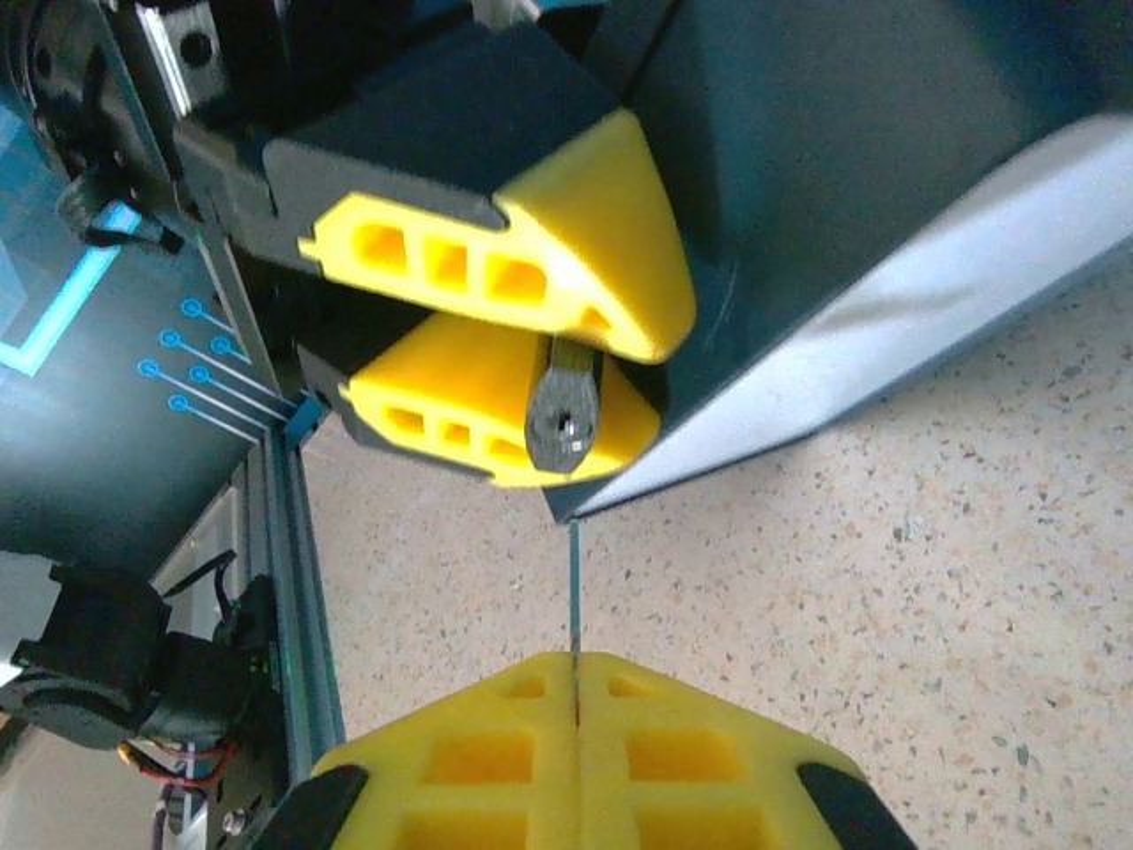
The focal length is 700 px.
Which has the larger distance to the camera, the speckled table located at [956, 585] or the dark blue box? Answer: The speckled table.
Estimate the padlock's real width, not how big it looks in the image. Answer: Around 1.2cm.
I need the actual distance from the dark blue box located at [832, 179] to the padlock located at [567, 413], not the on-screen one. Answer: Around 5.7cm.
